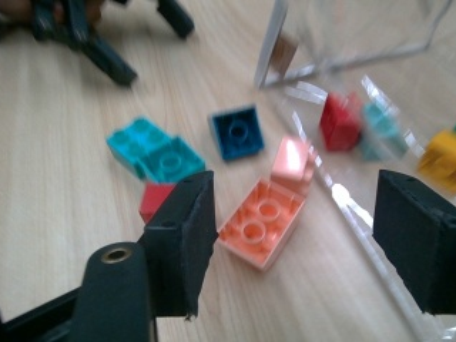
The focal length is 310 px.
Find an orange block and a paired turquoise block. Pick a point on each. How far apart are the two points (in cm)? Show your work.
Orange block: pixel (262, 220), depth: about 17.4 cm
Paired turquoise block: pixel (153, 151), depth: about 19.9 cm
Offset across the image: about 8.1 cm
Depth offset = 19.9 - 17.4 = 2.5 cm
Straight-line distance = sqrt(offset across the image^2 + depth offset^2) = sqrt(8.1^2 + 2.5^2) = 8.5 cm
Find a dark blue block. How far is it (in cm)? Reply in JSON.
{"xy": [235, 131], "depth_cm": 22.3}
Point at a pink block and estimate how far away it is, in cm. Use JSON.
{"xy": [292, 160], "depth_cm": 19.0}
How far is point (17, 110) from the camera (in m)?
0.245
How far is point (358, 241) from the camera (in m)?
0.193
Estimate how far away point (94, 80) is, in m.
0.274
